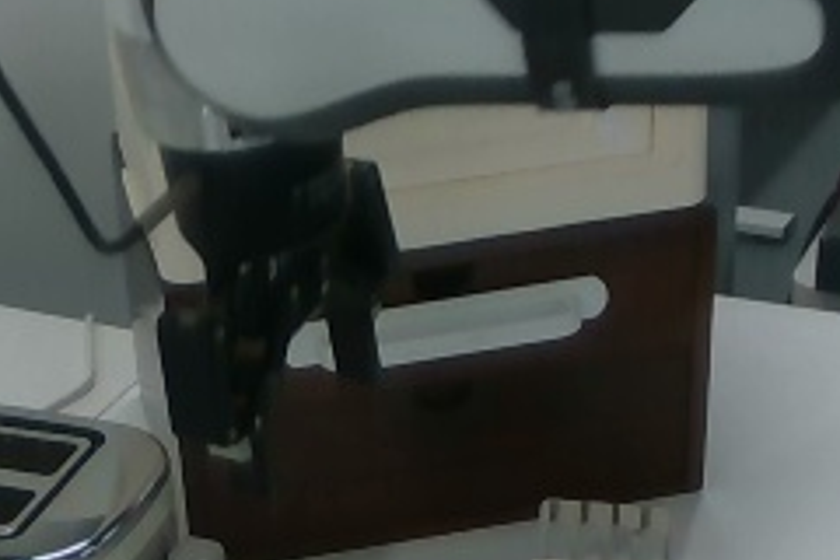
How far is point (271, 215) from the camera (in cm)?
85.3
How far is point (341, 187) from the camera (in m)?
0.869
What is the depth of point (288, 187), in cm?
84.7
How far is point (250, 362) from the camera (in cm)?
89.6
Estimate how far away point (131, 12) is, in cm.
80.9
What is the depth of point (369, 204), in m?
0.939
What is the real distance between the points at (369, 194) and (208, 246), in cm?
10.1
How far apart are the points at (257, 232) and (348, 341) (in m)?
0.134
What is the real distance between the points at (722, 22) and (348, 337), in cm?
37.2
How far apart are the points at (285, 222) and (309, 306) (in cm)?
7.0
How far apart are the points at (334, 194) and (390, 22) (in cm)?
20.8
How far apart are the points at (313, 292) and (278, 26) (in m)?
0.260
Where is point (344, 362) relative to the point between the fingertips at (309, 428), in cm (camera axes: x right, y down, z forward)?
1.7, -3.2, 2.6
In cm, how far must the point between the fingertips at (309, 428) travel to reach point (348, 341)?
4.7
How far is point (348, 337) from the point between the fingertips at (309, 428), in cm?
4.8
